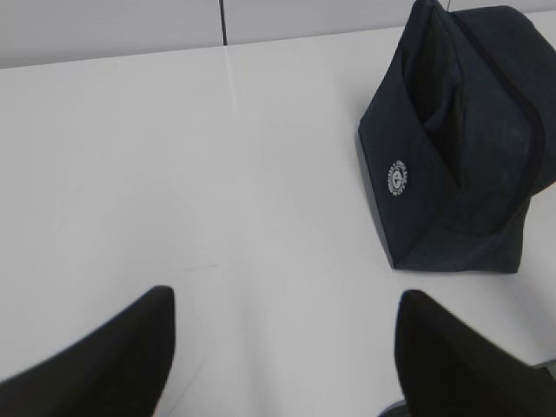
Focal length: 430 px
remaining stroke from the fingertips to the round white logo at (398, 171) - 29.4 cm.
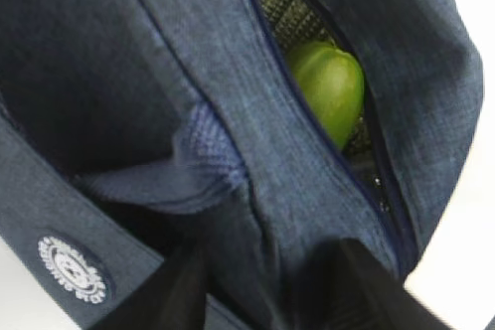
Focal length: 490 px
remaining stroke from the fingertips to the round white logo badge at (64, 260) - 4.2 cm.
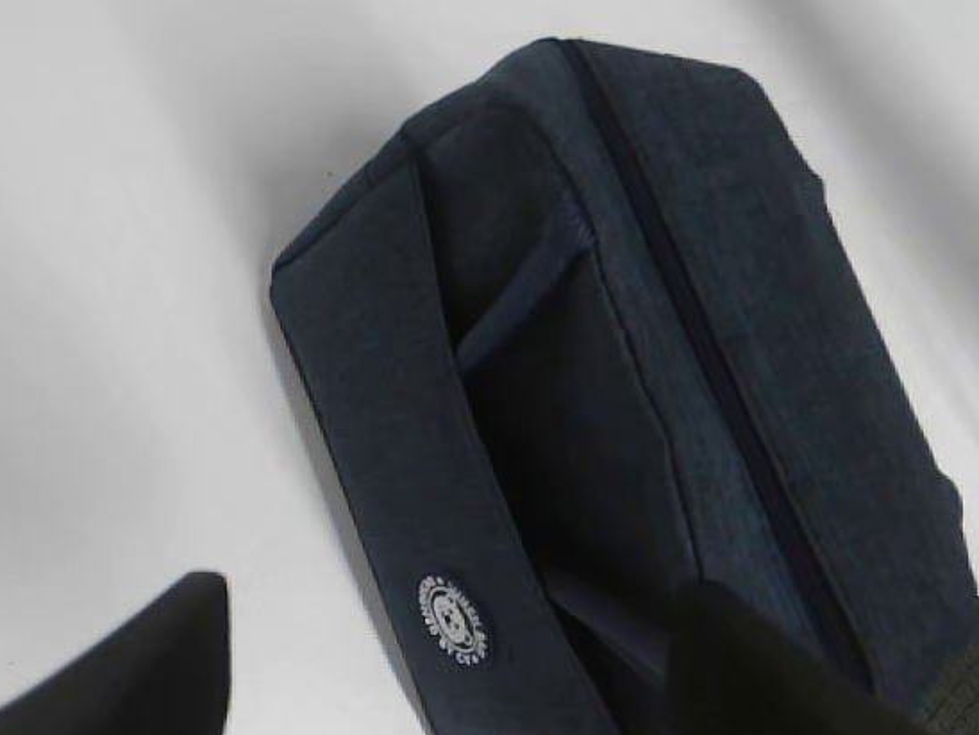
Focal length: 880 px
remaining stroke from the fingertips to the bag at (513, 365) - 14.1 cm.
